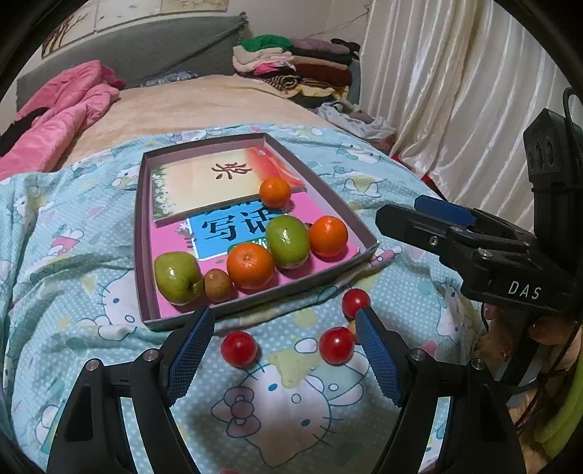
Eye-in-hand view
Query: Quick one: pixel (169, 204) nearer the lens than the small brown kiwi located at (218, 285)?
Result: No
Query: Quick one: pixel (242, 123) nearer the lens than the shallow grey box located at (364, 233)?
Result: No
Query: Quick one: pixel (136, 270) nearer the lens than pixel (411, 336)?
Result: Yes
Query: Quick one: pixel (371, 319) nearer the lens than pixel (443, 108)?
Result: Yes
Query: Say the depth of pixel (254, 76).
Result: 125 cm
